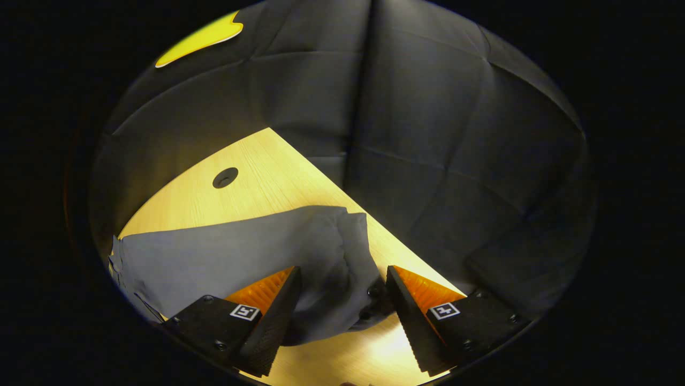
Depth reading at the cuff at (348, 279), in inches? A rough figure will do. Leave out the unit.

5

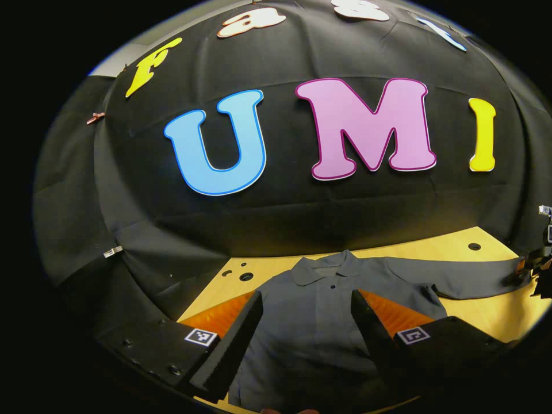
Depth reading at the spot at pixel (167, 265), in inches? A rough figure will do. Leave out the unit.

27

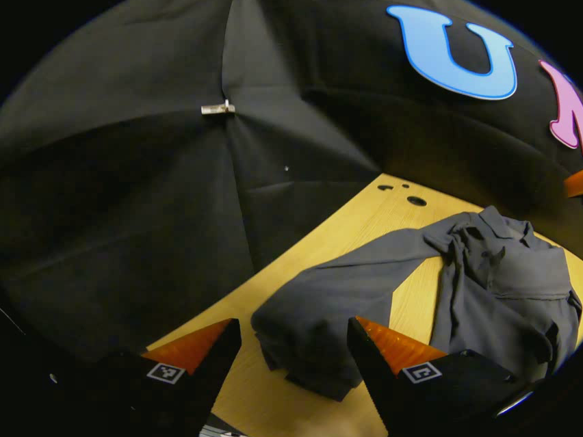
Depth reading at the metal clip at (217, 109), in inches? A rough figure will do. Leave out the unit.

19

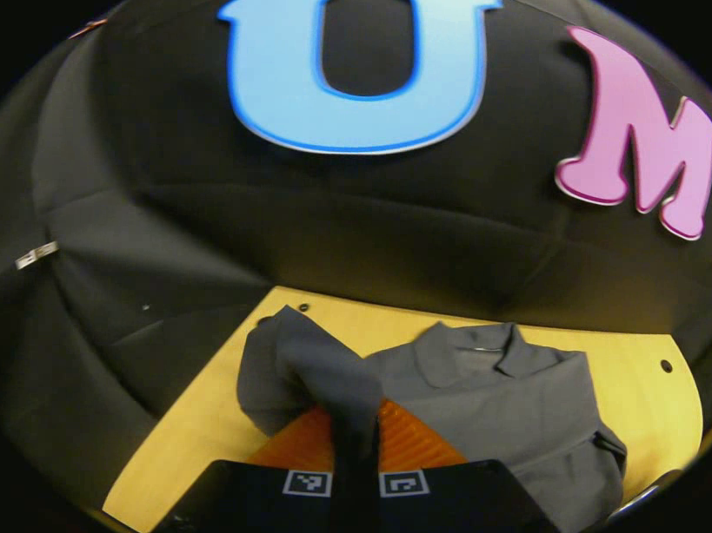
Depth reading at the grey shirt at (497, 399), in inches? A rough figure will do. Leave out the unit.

13

